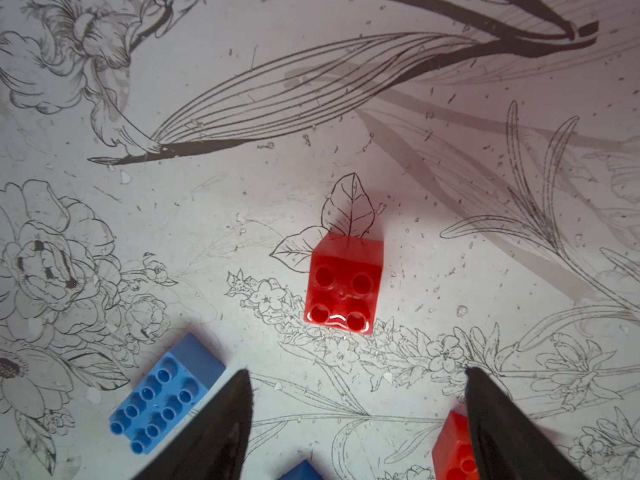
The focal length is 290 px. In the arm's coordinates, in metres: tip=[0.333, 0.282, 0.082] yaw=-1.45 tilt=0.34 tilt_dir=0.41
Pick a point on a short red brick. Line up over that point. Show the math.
Short red brick: at (344, 281)
Where the gripper would land: (366, 336)
Error right in the image ≈ -0.010 m
Error up in the image ≈ 0.022 m
Image right, in the arm's axes = (cos(yaw), sin(yaw)) = (cos(-1.45), sin(-1.45)) = (0.121, -0.993)
Image up, in the arm's axes = (-sin(yaw), cos(yaw)) = (0.993, 0.121)
Move = error right · image right + error up · image up = -0.010 · (0.121, -0.993) + 0.022 · (0.993, 0.121) = (0.021, 0.013) m
Target = tip + move = (0.333, 0.282) + (0.021, 0.013) = (0.354, 0.295) m
Length of the move = √(0.021² + 0.013²) = 0.025 m
Lined up already (within 0.02 m)? 0.025 ≥ 0.02, so no
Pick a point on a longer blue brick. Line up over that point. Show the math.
Longer blue brick: at (166, 393)
Where the gripper would land: (366, 336)
Error right in the image ≈ -0.117 m
Error up in the image ≈ -0.052 m
Image right, in the arm's axes = (cos(yaw), sin(yaw)) = (cos(-1.45), sin(-1.45)) = (0.121, -0.993)
Image up, in the arm's axes = (-sin(yaw), cos(yaw)) = (0.993, 0.121)
Move = error right · image right + error up · image up = -0.117 · (0.121, -0.993) + (-0.052) · (0.993, 0.121) = (-0.066, 0.110) m
Target = tip + move = (0.333, 0.282) + (-0.066, 0.110) = (0.267, 0.392) m
Length of the move = √((-0.066)² + 0.110²) = 0.128 m
Lined up already (within 0.02 m)? 0.128 ≥ 0.02, so no
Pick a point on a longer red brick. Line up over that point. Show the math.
Longer red brick: at (454, 450)
Where the gripper would land: (366, 336)
Error right in the image ≈ 0.047 m
Error up in the image ≈ -0.073 m
Image right, in the arm's axes = (cos(yaw), sin(yaw)) = (cos(-1.45), sin(-1.45)) = (0.121, -0.993)
Image up, in the arm's axes = (-sin(yaw), cos(yaw)) = (0.993, 0.121)
Move = error right · image right + error up · image up = 0.047 · (0.121, -0.993) + (-0.073) · (0.993, 0.121) = (-0.067, -0.056) m
Target = tip + move = (0.333, 0.282) + (-0.067, -0.056) = (0.266, 0.226) m
Length of the move = √((-0.067)² + (-0.056)²) = 0.087 m
Lined up already (within 0.02 m)? 0.087 ≥ 0.02, so no
